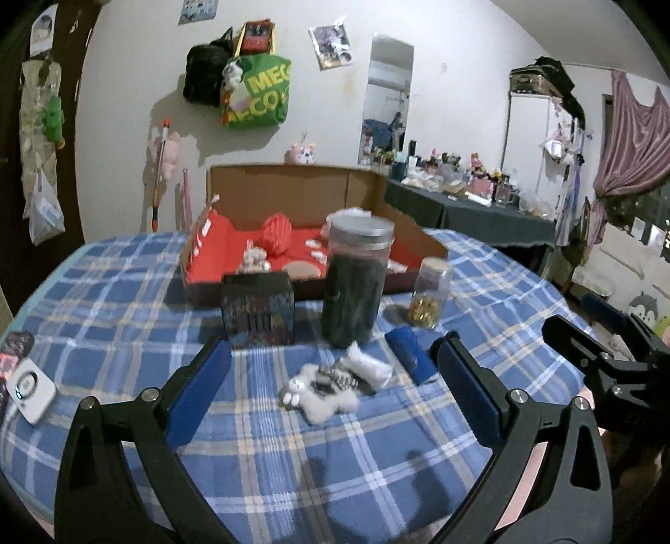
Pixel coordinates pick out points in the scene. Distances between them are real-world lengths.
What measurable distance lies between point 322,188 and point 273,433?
45.1cm

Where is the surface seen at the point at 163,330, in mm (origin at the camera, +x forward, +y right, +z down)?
(232, -185, 69)

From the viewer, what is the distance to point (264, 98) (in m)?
0.96

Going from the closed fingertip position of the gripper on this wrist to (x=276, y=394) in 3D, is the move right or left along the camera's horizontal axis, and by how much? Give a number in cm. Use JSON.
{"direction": "left", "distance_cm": 4.7}

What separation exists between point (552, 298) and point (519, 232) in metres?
1.02

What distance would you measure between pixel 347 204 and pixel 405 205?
27.30 inches

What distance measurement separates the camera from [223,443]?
14.4 cm

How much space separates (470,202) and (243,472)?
1260 millimetres

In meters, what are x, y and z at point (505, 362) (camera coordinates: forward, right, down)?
(0.239, 0.202, 0.111)

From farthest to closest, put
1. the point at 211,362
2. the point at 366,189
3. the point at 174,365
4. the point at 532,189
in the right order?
the point at 532,189, the point at 366,189, the point at 174,365, the point at 211,362

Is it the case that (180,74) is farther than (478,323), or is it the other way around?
(180,74)

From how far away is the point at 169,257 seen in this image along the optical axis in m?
0.37

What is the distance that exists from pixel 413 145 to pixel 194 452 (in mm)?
1680

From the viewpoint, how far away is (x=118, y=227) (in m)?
1.10

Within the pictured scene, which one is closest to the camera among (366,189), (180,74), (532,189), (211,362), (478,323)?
(211,362)

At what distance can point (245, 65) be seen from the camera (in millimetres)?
846

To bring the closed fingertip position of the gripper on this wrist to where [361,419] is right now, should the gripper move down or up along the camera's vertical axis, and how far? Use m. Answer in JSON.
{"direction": "down", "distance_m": 0.088}

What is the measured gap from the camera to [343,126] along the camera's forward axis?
1.27 metres

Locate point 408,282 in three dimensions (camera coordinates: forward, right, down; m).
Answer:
(0.343, 0.103, 0.020)

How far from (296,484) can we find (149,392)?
12.7 centimetres

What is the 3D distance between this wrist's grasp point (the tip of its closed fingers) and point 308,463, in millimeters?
104

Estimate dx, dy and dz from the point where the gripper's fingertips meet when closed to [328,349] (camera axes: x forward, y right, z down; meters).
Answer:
(0.122, -0.004, 0.048)

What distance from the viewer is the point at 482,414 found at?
0.06m

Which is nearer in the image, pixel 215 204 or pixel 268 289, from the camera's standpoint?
pixel 268 289

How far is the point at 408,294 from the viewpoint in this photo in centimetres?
35.6

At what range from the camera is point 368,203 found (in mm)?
553

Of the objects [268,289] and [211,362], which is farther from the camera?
[268,289]
